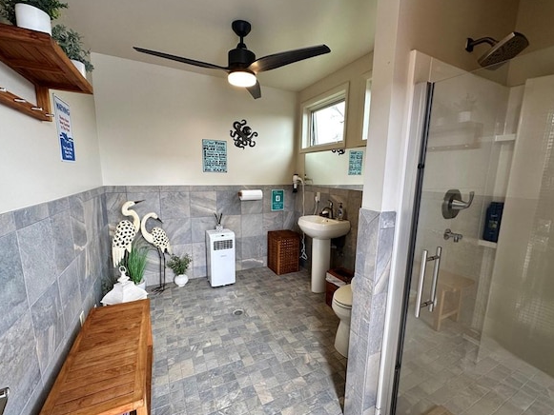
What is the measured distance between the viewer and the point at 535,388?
141 cm

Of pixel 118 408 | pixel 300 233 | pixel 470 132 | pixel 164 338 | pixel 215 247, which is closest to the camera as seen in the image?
pixel 118 408

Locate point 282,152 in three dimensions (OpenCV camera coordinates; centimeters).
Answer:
(9, -80, 359)

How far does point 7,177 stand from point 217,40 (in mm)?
1932

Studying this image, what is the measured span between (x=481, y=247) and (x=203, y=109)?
3.10m

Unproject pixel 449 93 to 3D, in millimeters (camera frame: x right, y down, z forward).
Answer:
(864, -566, 1201)

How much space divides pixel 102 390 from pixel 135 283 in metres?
1.60

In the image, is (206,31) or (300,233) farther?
(300,233)

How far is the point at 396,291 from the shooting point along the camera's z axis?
1241 millimetres

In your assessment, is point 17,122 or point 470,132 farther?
point 470,132

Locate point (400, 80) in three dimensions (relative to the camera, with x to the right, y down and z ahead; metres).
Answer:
(0.56, -0.57, 1.10)

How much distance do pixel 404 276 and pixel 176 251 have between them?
2.72 metres

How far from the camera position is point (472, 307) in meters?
1.60

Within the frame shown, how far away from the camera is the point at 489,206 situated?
1.57 m

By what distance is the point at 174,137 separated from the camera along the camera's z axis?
296cm

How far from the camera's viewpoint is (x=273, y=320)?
2.32m

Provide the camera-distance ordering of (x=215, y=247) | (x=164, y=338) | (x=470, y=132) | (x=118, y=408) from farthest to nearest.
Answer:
1. (x=215, y=247)
2. (x=164, y=338)
3. (x=470, y=132)
4. (x=118, y=408)

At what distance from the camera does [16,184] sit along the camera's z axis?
101 centimetres

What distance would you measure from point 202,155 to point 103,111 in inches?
42.2

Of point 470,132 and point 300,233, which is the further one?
point 300,233

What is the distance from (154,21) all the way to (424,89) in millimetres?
2076

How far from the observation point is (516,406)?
1303 mm

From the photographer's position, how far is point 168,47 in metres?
2.37
